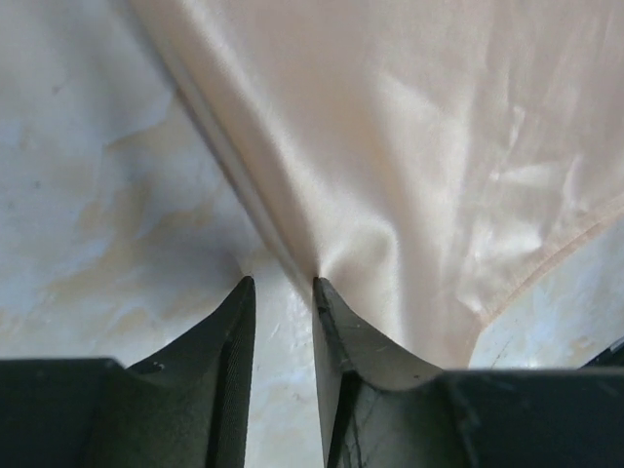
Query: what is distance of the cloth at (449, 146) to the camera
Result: 17.2 cm
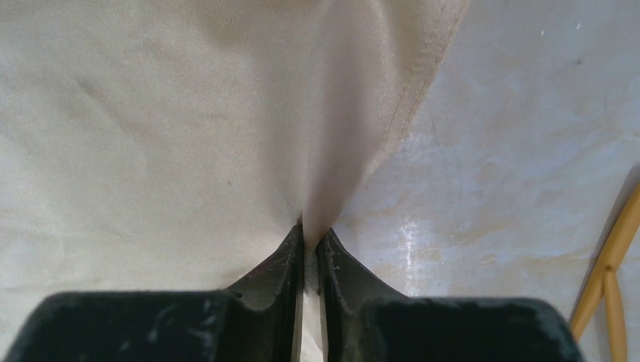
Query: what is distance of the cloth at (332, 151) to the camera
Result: 12.7 cm
